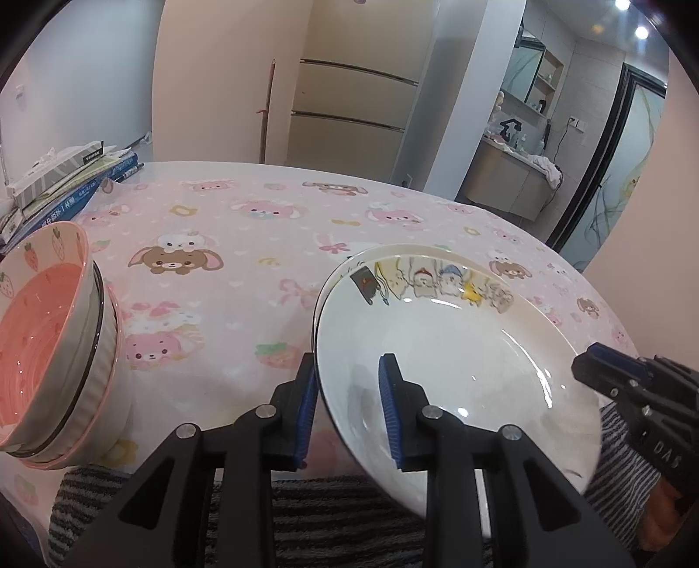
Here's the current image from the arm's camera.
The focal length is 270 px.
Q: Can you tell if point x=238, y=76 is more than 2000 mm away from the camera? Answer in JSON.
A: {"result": false}
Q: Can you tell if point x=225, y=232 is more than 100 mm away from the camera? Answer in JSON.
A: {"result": true}
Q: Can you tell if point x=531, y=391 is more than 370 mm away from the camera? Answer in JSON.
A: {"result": false}
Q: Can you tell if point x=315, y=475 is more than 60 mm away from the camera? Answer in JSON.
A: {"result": true}
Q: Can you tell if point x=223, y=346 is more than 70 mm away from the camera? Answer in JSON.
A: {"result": true}
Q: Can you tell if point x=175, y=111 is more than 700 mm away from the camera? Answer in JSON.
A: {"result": true}
